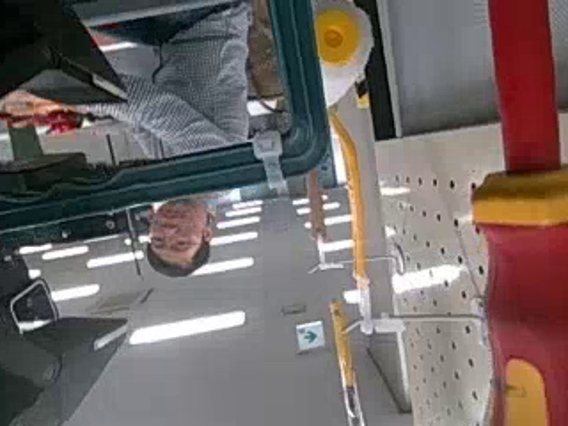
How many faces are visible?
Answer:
One face is visible.
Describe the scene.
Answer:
The view is upside down and shows a person in a checked shirt behind a dark teal frame, with bright strip lights on the ceiling. On the right, yellow-handled items hang near a white pegboard, and a large red and yellow object is close to the camera.
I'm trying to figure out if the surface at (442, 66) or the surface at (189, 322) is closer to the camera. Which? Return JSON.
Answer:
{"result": "surface at (442, 66)"}
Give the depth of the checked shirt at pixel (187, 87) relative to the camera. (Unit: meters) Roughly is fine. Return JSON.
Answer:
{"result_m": 1.1}
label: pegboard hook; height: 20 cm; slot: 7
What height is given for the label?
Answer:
20 cm
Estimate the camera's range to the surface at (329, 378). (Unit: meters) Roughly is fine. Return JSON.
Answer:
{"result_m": 2.9}
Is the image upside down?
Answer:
Yes, the scene appears upside down.
